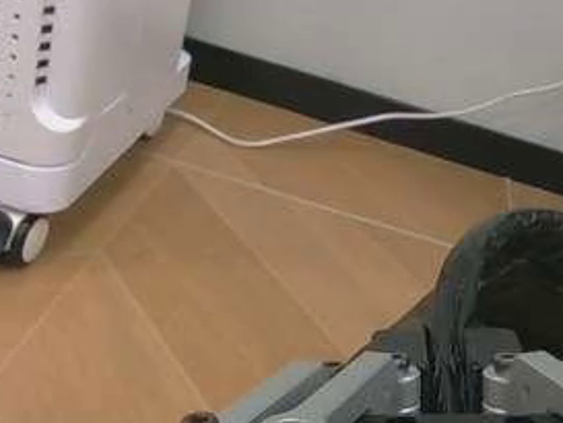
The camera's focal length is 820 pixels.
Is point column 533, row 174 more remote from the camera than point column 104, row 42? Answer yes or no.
yes

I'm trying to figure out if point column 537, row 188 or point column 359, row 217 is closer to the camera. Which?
point column 359, row 217

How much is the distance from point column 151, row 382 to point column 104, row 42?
26.6 cm

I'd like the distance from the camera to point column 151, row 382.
64.1 cm

